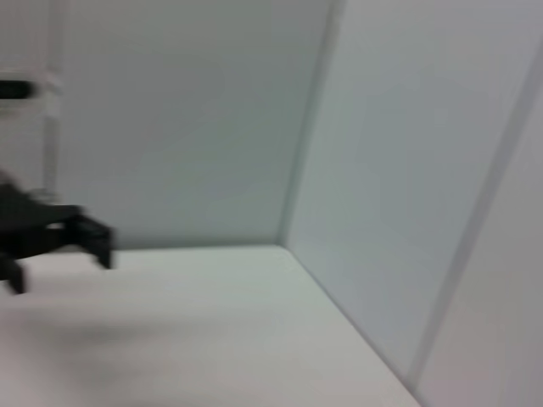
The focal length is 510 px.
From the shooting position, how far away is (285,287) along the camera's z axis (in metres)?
0.81

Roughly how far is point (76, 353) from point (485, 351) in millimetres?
450

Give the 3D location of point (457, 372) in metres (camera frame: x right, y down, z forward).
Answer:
(0.205, 0.191, 0.590)

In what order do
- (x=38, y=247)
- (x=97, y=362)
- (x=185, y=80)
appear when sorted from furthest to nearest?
1. (x=185, y=80)
2. (x=97, y=362)
3. (x=38, y=247)

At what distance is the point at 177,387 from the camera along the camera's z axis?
56.3cm

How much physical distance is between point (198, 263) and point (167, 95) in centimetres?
27.0

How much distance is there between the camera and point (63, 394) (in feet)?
1.72

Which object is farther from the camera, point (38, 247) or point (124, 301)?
point (124, 301)

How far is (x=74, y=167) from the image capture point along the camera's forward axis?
2.379ft

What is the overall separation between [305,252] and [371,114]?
0.28 m

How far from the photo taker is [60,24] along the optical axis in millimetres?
639

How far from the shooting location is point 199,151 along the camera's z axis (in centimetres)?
78.6

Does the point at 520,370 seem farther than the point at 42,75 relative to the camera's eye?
No

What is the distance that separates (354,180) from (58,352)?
0.45 m

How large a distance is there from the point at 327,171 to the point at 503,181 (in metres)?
0.33

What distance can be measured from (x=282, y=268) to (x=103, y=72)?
1.369 ft

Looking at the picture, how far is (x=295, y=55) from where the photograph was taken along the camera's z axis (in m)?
0.77

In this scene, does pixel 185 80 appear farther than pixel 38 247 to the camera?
Yes

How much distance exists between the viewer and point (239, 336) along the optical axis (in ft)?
2.20

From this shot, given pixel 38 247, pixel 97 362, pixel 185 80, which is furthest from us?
pixel 185 80

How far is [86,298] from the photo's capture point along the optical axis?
2.229 ft

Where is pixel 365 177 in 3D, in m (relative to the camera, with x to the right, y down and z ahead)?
(0.127, -0.039, 0.743)

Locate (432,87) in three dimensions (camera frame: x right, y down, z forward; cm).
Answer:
(18.7, -14.1, 62.4)
